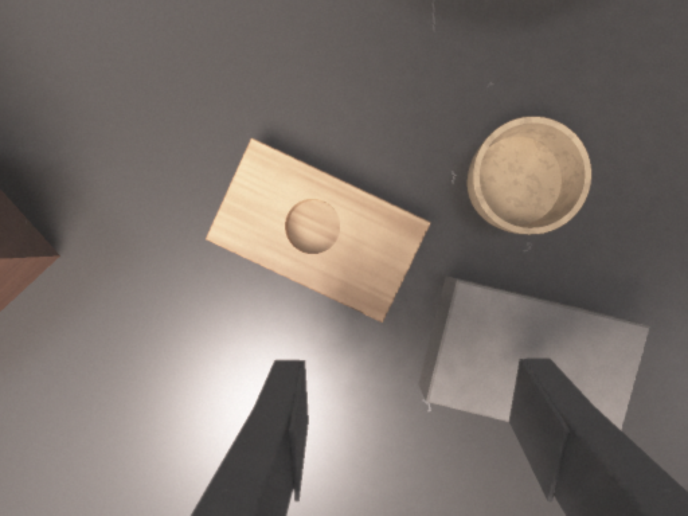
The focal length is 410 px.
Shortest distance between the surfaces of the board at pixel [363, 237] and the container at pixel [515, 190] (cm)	2
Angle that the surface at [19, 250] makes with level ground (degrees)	90
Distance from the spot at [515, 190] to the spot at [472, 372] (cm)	7
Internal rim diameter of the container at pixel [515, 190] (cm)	4
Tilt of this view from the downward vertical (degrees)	3
